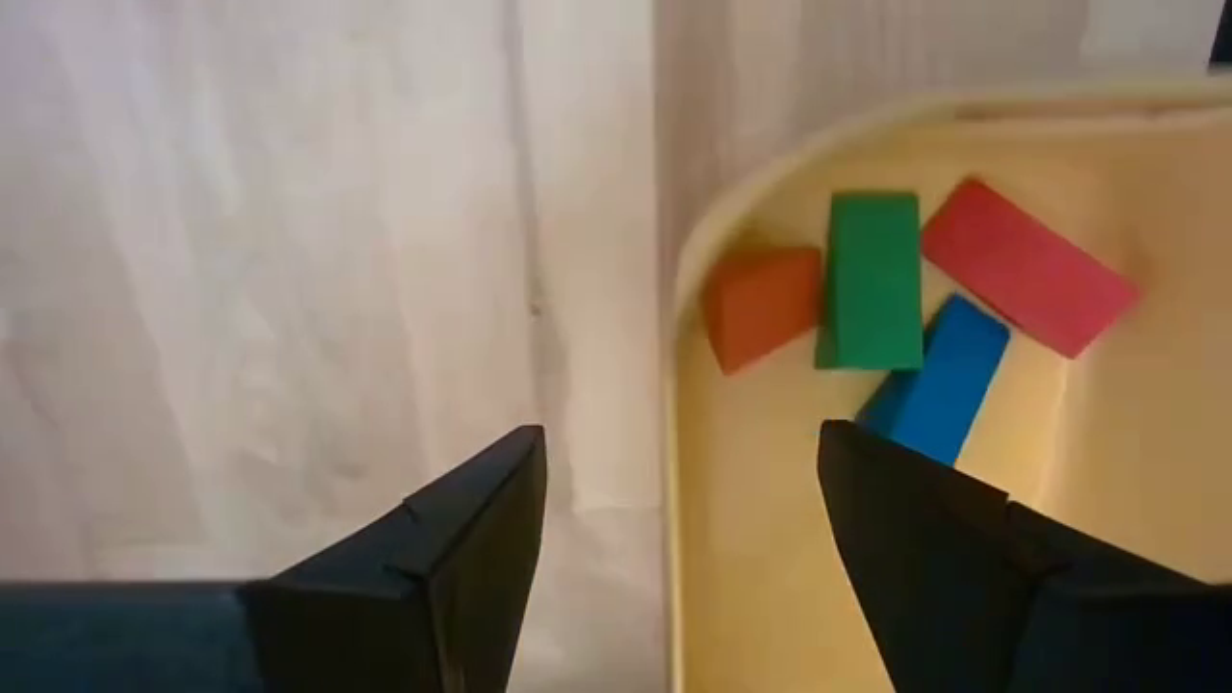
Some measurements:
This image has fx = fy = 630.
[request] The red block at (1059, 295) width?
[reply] 3.2 cm
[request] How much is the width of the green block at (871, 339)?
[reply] 3.2 cm
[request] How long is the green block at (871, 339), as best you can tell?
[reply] 6.1 cm
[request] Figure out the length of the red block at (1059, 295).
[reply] 7.2 cm
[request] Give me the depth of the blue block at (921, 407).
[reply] 22.4 cm
